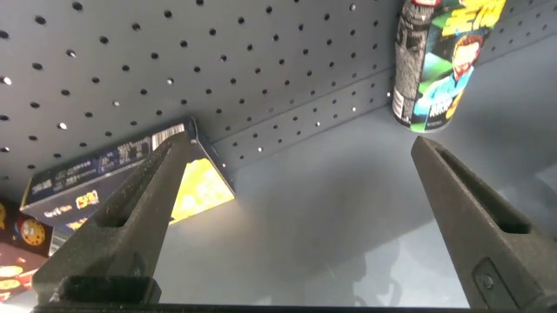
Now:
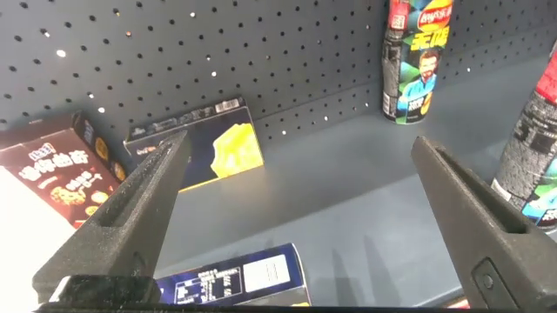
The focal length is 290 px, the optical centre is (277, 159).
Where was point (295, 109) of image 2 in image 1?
[272, 121]
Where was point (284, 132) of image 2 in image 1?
[260, 149]
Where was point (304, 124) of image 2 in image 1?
[287, 136]
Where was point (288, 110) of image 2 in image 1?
[263, 123]
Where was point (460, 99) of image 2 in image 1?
[496, 86]
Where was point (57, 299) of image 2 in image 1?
on the gripper
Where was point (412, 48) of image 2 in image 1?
[445, 32]
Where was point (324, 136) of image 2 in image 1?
[314, 150]
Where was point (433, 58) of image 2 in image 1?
[475, 46]
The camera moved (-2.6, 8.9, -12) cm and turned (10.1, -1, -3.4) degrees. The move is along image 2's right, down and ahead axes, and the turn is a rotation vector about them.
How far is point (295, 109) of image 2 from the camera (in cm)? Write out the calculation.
Same point in image 1: (272, 121)
Lens distortion: small
Without the rotation = (272, 121) rotated by (-10.1, 1, 3.4) degrees = (278, 172)
Shift in y = 172 - 109 = 63 px
Pixels from centre = 172 - 159 = 13 px
Depth = (focal length · move down - pixels from centre · move ahead) / shift = (290 · 8.9 - 13 · (-12)) / 63 = (2581 - (-156)) / 63 = 2737 / 63 = 43.4 cm
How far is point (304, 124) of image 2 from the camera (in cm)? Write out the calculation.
Same point in image 1: (287, 136)
Lens distortion: small
Without the rotation = (287, 136) rotated by (-10.1, 1, 3.4) degrees = (292, 188)
Shift in y = 188 - 124 = 64 px
Pixels from centre = 188 - 159 = 29 px
Depth = (focal length · move down - pixels from centre · move ahead) / shift = (290 · 8.9 - 29 · (-12)) / 64 = (2581 - (-348)) / 64 = 2929 / 64 = 45.8 cm
